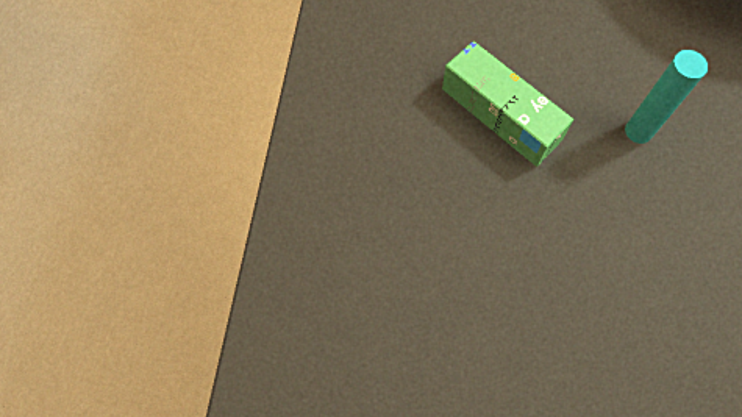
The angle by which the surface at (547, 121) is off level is 0 degrees.
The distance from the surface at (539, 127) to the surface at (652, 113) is 2.5 in.
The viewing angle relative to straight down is 20 degrees.
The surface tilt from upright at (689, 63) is 90 degrees.
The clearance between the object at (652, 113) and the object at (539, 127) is 1.6 in.
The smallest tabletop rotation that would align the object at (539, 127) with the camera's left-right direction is 45 degrees.
